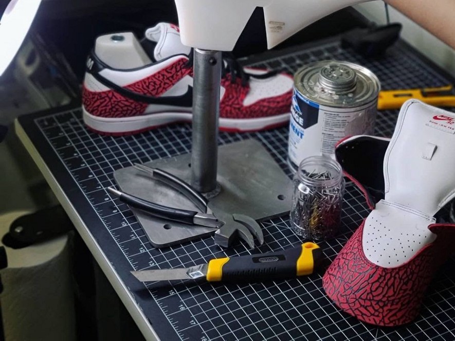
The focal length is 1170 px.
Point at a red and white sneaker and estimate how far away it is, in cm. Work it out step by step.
Pixel: (168, 86)
Edge pixels: (85, 76), (290, 100)
Size in the image = √((290 - 85)² + (100 - 76)²) = 206 px
Real size ≈ 25.1 cm
Depth = focal length × real size / size in the image = 1170 × 25.1 / 206 = 142.6 cm
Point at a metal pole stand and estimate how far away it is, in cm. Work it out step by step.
Pixel: (212, 168)
Edge pixels: (196, 238), (219, 53)
Size in the image = √((219 - 196)² + (238 - 53)²) = 186 px
Real size ≈ 21.2 cm
Depth = focal length × real size / size in the image = 1170 × 21.2 / 186 = 133.4 cm
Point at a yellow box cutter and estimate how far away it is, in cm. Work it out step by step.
Pixel: (244, 267)
Edge pixels: (137, 277), (322, 257)
Size in the image = √((322 - 137)² + (277 - 257)²) = 186 px
Real size ≈ 19.5 cm
Depth = focal length × real size / size in the image = 1170 × 19.5 / 186 = 122.7 cm
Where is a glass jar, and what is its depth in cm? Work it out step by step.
Pixel: (317, 198)
Edge pixels: (314, 239), (321, 155)
Size in the image = √((321 - 314)² + (239 - 155)²) = 84 px
Real size ≈ 9.3 cm
Depth = focal length × real size / size in the image = 1170 × 9.3 / 84 = 129.5 cm
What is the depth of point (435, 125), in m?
1.269
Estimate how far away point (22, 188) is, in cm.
183.6
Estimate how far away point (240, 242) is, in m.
1.275
